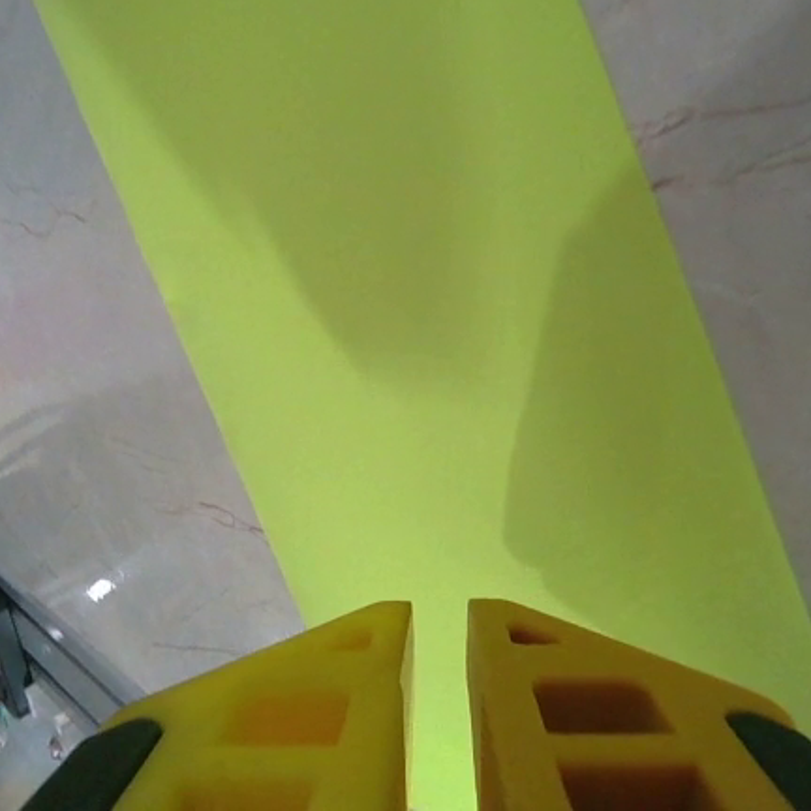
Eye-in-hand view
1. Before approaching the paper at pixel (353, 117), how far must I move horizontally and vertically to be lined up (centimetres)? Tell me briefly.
Jog 1.1 centimeters to the left and 5.9 centimeters up.
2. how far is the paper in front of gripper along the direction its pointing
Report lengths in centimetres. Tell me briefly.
Approx. 3.3 centimeters.
